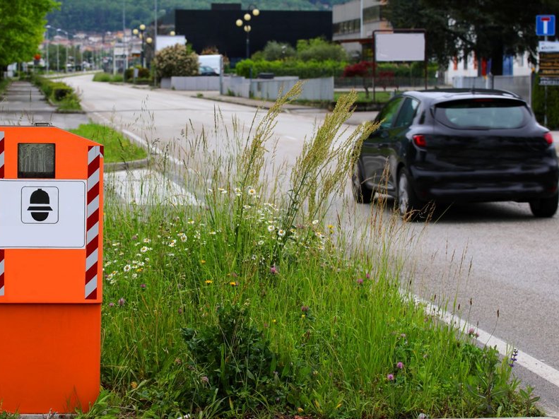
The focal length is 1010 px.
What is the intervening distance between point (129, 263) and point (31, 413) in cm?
208

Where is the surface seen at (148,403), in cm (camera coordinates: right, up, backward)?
(-60, -90, -464)

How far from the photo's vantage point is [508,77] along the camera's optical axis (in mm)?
38550

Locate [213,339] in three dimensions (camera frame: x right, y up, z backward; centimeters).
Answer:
(-31, -61, -476)

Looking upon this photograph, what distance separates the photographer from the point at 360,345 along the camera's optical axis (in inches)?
200

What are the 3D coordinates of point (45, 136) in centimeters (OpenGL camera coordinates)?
(-102, 32, -437)

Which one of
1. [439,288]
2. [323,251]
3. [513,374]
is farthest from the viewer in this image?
[439,288]

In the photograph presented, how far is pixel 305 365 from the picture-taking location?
4871mm

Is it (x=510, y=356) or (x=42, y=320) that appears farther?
(x=510, y=356)

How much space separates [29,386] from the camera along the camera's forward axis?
4.44 m

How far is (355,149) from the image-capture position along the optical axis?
6.65 meters

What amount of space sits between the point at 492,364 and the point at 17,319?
2.25 metres

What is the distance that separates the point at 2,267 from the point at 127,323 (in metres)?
1.10

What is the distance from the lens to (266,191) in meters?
7.48

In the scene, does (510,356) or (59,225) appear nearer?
(59,225)

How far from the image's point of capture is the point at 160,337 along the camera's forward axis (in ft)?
17.1

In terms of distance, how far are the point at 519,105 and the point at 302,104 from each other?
38.1 meters

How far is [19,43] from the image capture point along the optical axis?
44318mm

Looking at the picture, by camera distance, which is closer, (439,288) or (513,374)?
(513,374)

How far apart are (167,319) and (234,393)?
893mm

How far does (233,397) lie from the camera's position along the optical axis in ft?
15.3

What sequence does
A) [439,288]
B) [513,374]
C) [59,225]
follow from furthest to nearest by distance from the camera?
[439,288]
[513,374]
[59,225]

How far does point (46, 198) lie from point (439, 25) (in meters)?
49.5
